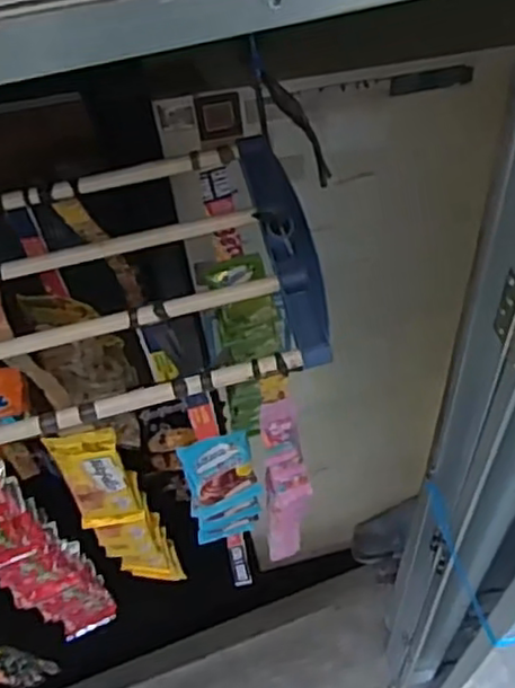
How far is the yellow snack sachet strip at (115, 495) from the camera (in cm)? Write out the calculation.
Opposite edges: (78, 431), (158, 581)
Actual size ≈ 18.7 cm
Apparent size = √((158 − 78)² + (581 − 431)²) = 170 px
Focal length ≈ 740 px
Distance = focal length × actual size ÷ apparent size = 740 × 18.7 ÷ 170 = 81.4 cm
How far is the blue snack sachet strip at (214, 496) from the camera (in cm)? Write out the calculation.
Opposite edges: (211, 437), (235, 537)
Actual size ≈ 11.6 cm
Apparent size = √((235 − 211)² + (537 − 437)²) = 103 px
Distance = focal length × actual size ÷ apparent size = 740 × 11.6 ÷ 103 = 83.3 cm
